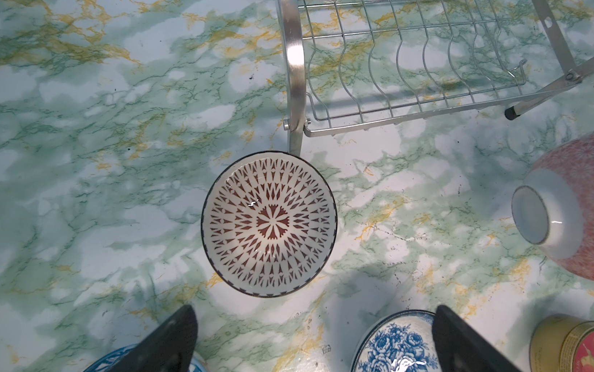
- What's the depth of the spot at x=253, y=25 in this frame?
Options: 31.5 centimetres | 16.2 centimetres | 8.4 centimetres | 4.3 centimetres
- 31.5 centimetres
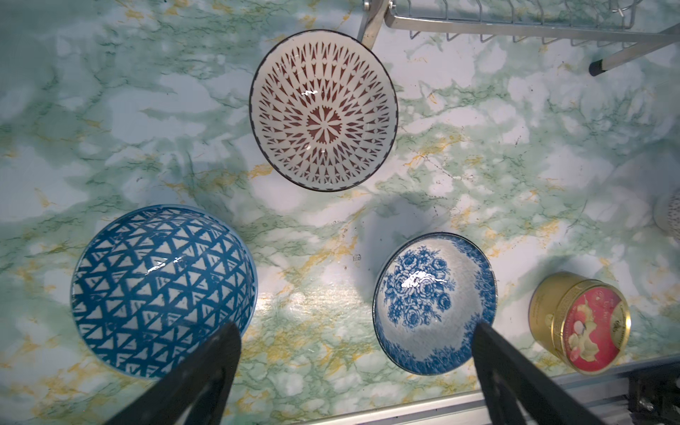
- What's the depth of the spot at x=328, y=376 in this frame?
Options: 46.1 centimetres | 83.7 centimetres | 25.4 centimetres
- 25.4 centimetres
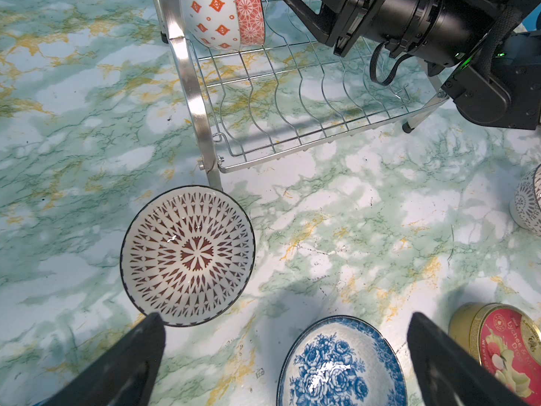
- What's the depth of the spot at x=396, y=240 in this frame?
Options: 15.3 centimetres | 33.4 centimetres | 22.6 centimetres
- 33.4 centimetres
